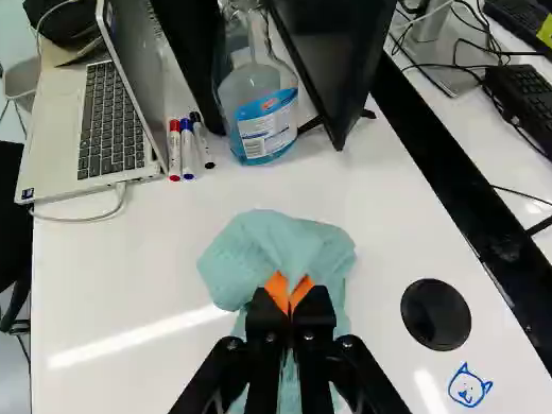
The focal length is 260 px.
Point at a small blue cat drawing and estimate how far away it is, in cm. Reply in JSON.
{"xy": [468, 390], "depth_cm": 29.6}
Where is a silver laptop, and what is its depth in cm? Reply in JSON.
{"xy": [98, 135], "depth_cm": 42.8}
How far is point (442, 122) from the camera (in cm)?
44.9
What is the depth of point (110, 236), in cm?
37.2
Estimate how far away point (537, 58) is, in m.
0.508
